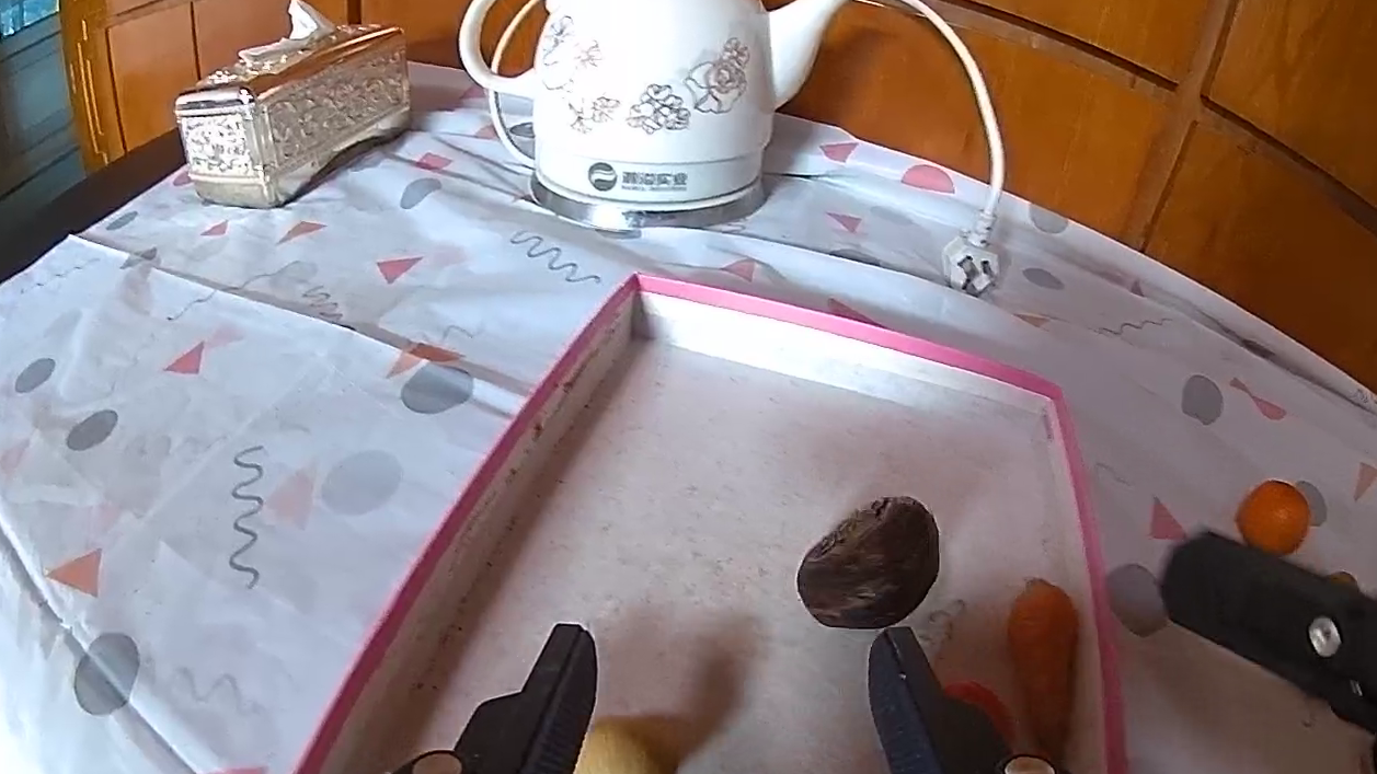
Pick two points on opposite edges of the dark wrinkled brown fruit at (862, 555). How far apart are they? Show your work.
Real span ≈ 3.2 cm
Opposite edges: (833, 526), (916, 609)
Apparent span = √((916 - 833)² + (609 - 526)²) = 117 px
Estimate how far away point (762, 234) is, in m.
0.379
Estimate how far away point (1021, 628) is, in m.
0.188
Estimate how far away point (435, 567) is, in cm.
16.7
